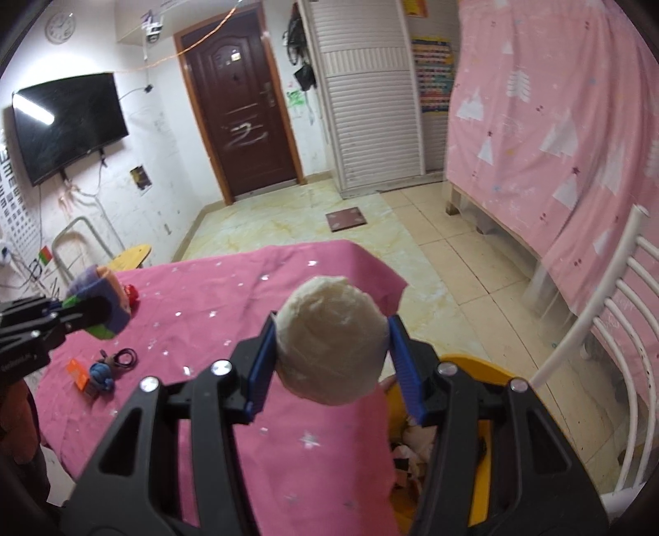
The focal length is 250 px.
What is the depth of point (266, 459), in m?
0.14
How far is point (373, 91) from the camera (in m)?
1.56
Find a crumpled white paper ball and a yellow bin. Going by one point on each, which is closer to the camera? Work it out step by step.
Crumpled white paper ball: pixel (332, 338), depth ≈ 9.4 cm
Yellow bin: pixel (486, 371), depth ≈ 25.8 cm
Depths: 9.4 < 25.8
Closer to the camera: crumpled white paper ball
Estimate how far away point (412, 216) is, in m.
1.71
